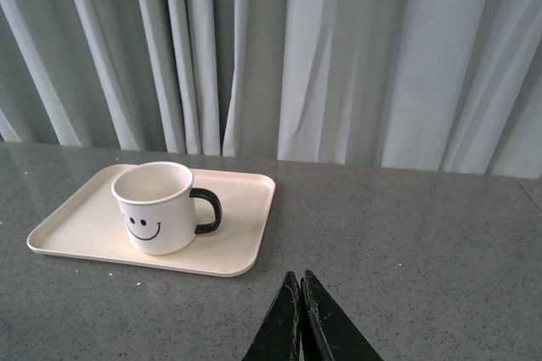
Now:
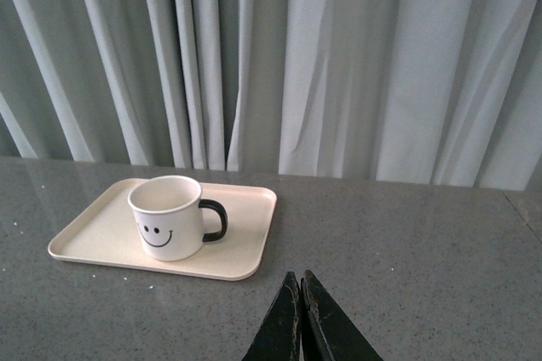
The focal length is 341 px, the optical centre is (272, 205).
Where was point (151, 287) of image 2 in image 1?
[138, 284]
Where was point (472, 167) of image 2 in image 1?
[485, 153]
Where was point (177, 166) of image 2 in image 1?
[170, 151]
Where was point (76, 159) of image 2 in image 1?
[62, 143]
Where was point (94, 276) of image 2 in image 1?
[76, 271]
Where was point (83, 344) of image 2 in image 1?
[62, 348]
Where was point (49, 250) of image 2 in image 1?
[28, 243]
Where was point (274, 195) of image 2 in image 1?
[273, 182]
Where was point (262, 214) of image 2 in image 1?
[260, 203]
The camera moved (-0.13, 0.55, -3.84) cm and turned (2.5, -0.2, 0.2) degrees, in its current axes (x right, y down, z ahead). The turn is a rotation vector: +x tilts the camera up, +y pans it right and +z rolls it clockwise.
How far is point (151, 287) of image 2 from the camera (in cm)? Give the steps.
Same point in image 1: (138, 284)
Lens distortion: small
Without the rotation = (138, 284) rotated by (-2.5, 0.2, -0.2) degrees = (138, 300)
Shift in x = 138 - 151 = -13 px
Pixels from centre = 138 - 272 = -134 px
Depth = (focal length × move right - pixels from centre × move ahead) / shift = (341 × (-0.13) - (-134) × (-3.84)) / (-13) = (-44.33 - 514.56) / (-13) = -558.89 / (-13) = 43.0 cm
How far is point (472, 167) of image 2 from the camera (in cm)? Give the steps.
Same point in image 1: (485, 153)
Lens distortion: small
Without the rotation = (485, 153) rotated by (-2.5, 0.2, -0.2) degrees = (485, 167)
Shift in x = 485 - 472 = 13 px
Pixels from centre = 485 - 272 = 213 px
Depth = (focal length × move right - pixels from centre × move ahead) / shift = (341 × (-0.13) - 213 × (-3.84)) / 13 = (-44.33 - (-817.92)) / 13 = 773.59 / 13 = 59.5 cm
